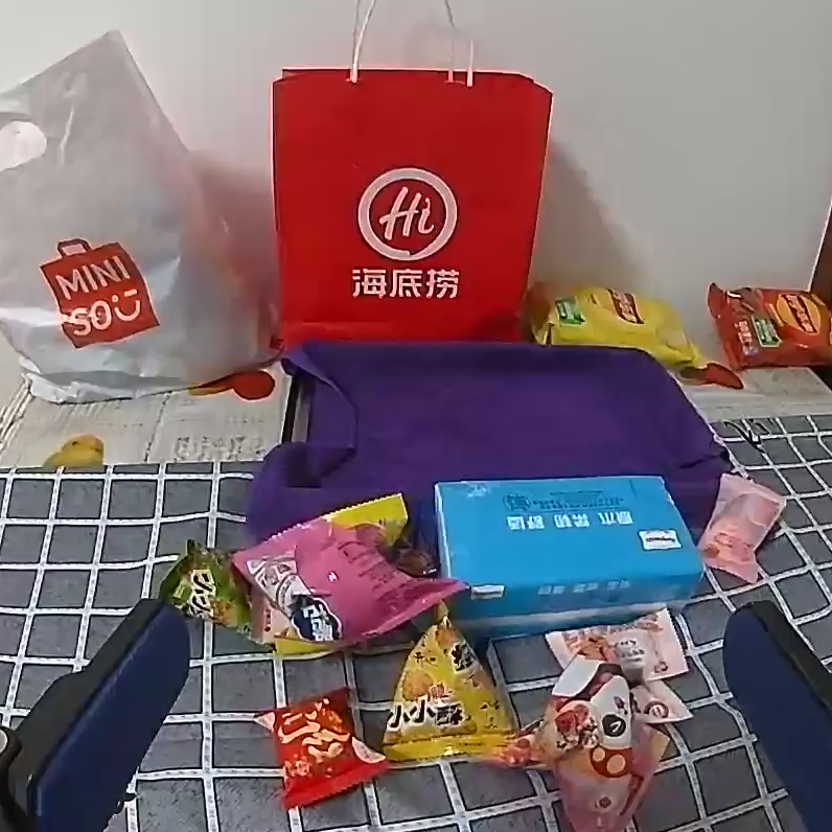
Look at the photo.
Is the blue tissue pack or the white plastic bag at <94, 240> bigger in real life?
the white plastic bag

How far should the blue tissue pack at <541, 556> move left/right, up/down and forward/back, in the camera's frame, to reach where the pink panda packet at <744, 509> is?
6.4 inches to the right / 0.5 inches up / 3.0 inches forward

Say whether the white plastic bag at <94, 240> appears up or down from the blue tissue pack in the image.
up

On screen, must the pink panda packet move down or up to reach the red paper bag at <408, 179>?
up

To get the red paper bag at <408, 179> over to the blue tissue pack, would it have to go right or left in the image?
right

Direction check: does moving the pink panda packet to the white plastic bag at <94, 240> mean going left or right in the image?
left

